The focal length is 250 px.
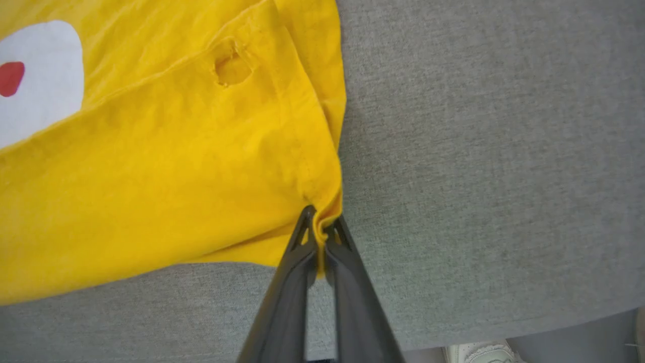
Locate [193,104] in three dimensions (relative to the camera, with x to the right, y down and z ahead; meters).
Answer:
(-0.063, -0.037, 0.121)

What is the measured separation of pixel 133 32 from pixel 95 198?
0.09 metres

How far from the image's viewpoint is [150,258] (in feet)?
0.40

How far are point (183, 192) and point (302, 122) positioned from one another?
0.07 meters

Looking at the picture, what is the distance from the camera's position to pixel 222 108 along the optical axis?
0.12m

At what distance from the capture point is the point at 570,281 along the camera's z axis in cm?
11.5

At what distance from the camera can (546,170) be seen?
114 millimetres

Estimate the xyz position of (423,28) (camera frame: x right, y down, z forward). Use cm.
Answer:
(5.1, -7.5, 12.1)

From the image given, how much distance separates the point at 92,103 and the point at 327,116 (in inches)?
4.94

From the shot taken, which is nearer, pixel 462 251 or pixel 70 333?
pixel 462 251

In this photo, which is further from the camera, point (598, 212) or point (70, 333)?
point (70, 333)

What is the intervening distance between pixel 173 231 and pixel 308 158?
0.252ft

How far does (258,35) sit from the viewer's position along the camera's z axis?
0.11 metres

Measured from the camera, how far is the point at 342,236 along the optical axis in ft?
0.28

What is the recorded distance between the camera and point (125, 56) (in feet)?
0.42

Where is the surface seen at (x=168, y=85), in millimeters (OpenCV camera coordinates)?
(-76, -47, 121)

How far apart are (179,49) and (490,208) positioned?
17.1 centimetres

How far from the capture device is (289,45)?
112 millimetres

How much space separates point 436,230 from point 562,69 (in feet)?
0.33

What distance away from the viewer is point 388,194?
0.389 feet
